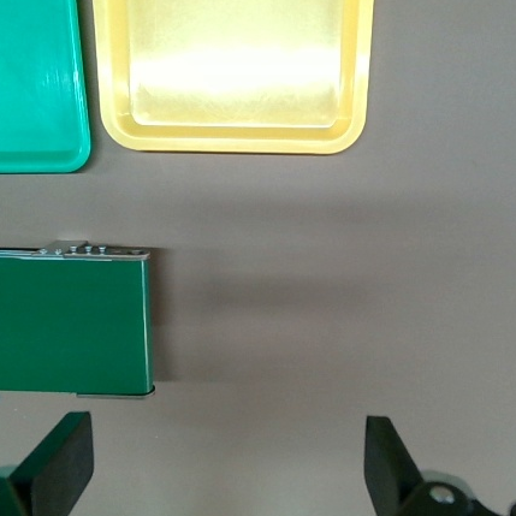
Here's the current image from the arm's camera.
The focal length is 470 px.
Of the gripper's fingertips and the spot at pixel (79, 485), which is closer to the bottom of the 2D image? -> The spot at pixel (79, 485).
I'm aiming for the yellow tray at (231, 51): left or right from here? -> Left.
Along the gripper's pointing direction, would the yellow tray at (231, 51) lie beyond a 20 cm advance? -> Yes.
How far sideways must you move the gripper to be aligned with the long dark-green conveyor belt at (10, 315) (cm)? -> Left by 24.6 cm.
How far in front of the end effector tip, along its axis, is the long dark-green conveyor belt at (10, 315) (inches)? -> 12.2 in.
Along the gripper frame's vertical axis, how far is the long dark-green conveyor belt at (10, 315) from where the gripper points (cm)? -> Down by 3.6 cm.
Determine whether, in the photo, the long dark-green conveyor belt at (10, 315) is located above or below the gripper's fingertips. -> Above.
